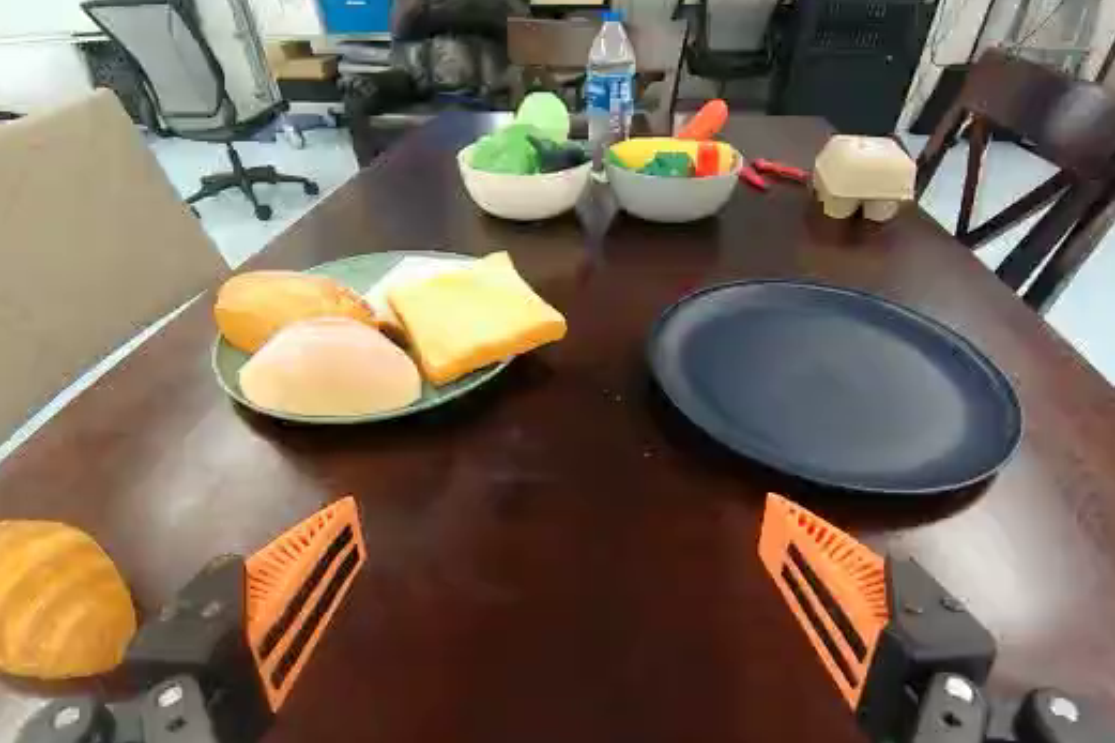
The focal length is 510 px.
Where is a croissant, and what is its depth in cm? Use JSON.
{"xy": [26, 602], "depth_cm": 21.9}
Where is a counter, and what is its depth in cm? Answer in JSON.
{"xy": [523, 733], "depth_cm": 21.4}
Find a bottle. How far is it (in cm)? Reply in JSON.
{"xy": [608, 91], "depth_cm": 66.8}
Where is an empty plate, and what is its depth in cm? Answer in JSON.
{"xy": [839, 384], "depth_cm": 38.3}
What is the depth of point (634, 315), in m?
0.469
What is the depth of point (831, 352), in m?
0.415
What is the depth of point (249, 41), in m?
3.427
